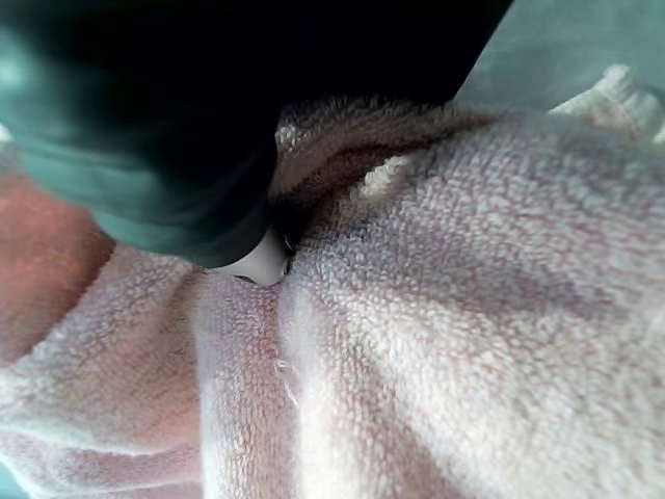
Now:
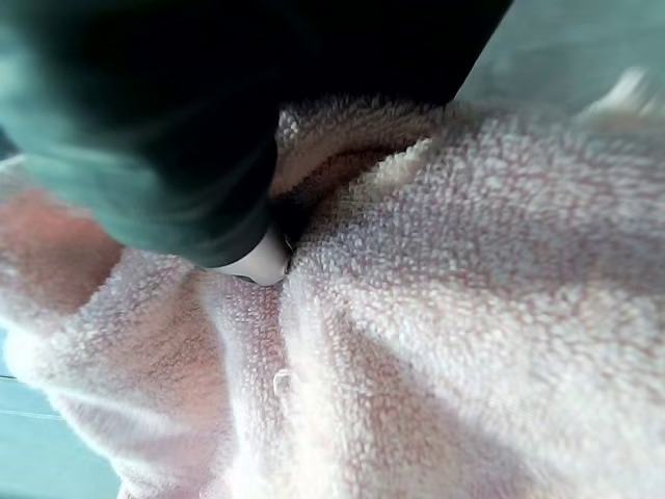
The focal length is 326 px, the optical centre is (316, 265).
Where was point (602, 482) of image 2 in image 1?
out of view
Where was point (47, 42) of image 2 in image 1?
on the gripper
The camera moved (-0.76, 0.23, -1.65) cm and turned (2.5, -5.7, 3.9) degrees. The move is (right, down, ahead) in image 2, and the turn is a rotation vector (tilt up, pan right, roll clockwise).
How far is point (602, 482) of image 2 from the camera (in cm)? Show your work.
Same point in image 1: out of view, so can't triangulate
Depth ≈ 9.4 cm
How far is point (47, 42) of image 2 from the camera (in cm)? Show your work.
Same point in image 1: it moves with the camera, so can't triangulate
Depth ≈ 4.6 cm
